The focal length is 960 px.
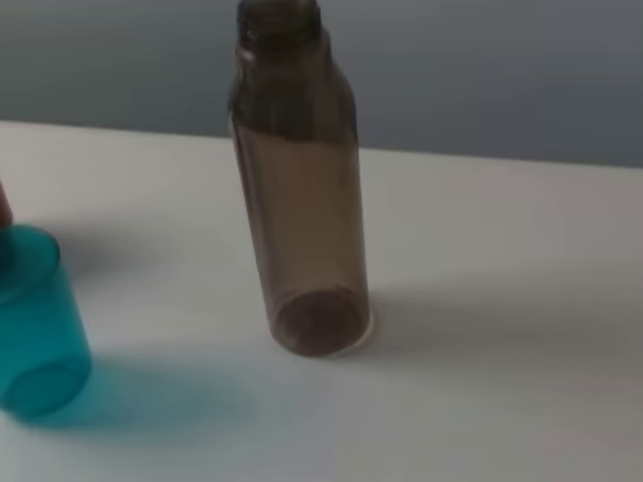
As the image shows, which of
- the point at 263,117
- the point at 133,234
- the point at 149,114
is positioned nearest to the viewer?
the point at 263,117

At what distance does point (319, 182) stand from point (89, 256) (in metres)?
0.230

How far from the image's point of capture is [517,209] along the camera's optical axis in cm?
62.2

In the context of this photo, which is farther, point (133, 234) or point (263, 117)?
point (133, 234)

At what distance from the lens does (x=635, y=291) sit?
0.561 metres

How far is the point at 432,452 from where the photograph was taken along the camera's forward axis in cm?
48.5

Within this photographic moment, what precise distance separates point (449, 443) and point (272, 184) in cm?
16.1

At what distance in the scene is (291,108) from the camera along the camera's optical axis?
0.426 meters

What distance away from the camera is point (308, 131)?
433 millimetres

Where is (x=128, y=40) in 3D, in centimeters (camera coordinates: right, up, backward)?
(-17.3, 18.0, -87.3)

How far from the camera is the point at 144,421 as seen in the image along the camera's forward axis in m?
0.516

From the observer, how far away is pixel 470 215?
621 millimetres

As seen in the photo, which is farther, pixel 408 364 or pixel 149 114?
pixel 149 114

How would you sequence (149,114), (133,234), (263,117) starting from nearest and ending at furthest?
1. (263,117)
2. (133,234)
3. (149,114)

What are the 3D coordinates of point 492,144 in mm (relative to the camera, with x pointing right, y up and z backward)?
(147, 83, -830)

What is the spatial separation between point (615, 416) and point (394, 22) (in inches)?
15.60

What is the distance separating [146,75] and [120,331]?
38.8cm

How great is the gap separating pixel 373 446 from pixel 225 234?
0.198 meters

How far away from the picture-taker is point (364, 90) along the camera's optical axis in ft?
2.712

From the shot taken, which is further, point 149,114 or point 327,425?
point 149,114

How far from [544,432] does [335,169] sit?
0.172 metres

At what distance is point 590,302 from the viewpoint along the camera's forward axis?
557 millimetres

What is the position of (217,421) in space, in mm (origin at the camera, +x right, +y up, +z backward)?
(-55, -96, -512)
